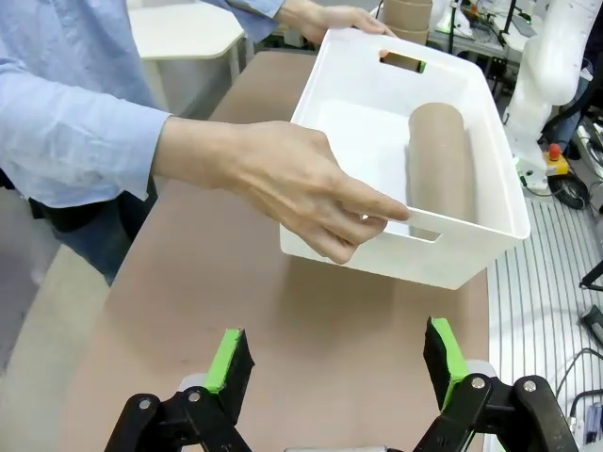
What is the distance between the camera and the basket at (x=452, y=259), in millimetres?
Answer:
Approximately 327 millimetres
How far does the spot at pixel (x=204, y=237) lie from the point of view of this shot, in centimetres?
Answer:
Approximately 55.8 centimetres
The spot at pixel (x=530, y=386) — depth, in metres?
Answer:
Approximately 0.079 metres
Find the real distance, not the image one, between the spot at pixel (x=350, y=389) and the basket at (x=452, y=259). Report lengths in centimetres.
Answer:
Approximately 22.1 centimetres
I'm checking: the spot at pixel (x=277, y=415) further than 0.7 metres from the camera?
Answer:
No
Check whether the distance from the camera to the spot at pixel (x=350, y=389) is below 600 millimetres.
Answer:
Yes
